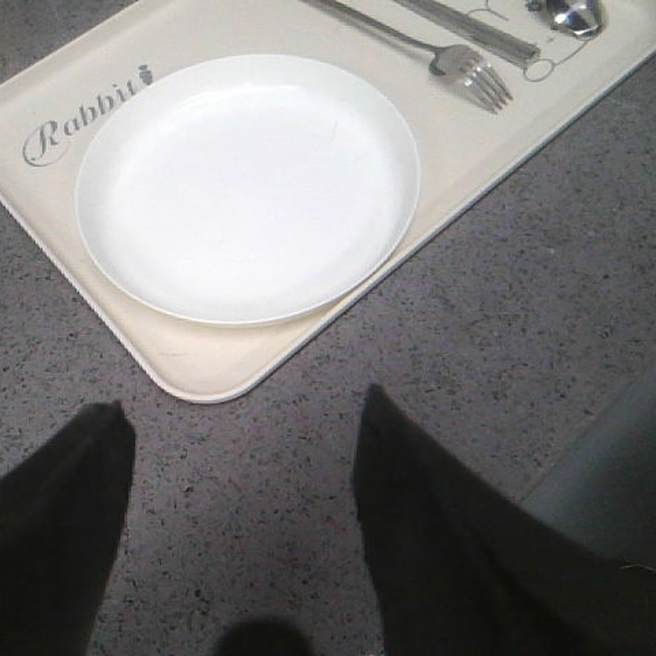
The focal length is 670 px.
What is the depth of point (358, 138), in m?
0.381
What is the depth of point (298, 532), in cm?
28.0
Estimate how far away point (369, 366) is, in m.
0.315
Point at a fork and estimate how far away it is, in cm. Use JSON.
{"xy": [459, 62], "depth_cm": 40.5}
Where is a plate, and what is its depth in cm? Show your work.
Position in the image: (250, 185)
Edges: (75, 189), (418, 189)
Span in the image = 418 - 75 = 343 px
Actual span ≈ 18.2 cm
Depth = focal length × actual span / span in the image = 670 × 18.2 / 343 = 35.6 cm
